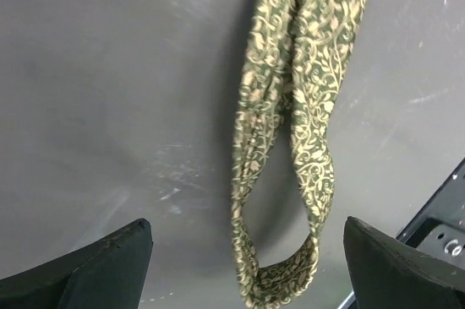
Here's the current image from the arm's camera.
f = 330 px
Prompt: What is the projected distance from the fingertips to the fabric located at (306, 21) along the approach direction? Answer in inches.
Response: 2.3

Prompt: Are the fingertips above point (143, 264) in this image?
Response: yes

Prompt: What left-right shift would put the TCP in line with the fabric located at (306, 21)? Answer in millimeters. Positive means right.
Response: 24

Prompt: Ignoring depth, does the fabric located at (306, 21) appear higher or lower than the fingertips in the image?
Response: higher

